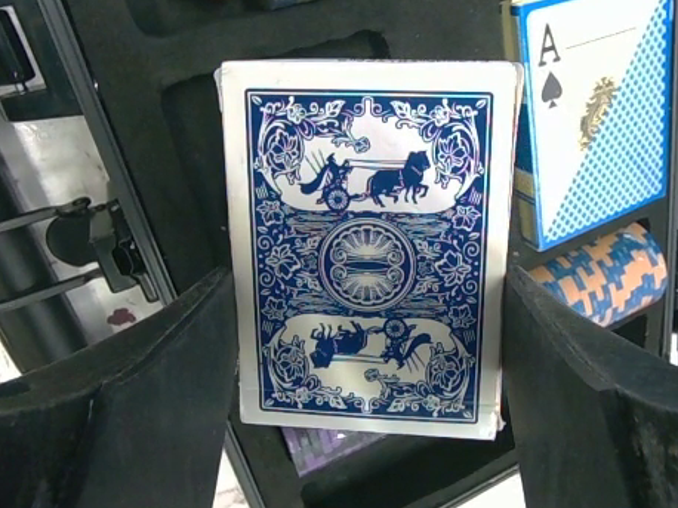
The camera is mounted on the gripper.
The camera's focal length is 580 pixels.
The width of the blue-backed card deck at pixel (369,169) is 6.3 centimetres.
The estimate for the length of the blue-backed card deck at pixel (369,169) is 8.8 centimetres.
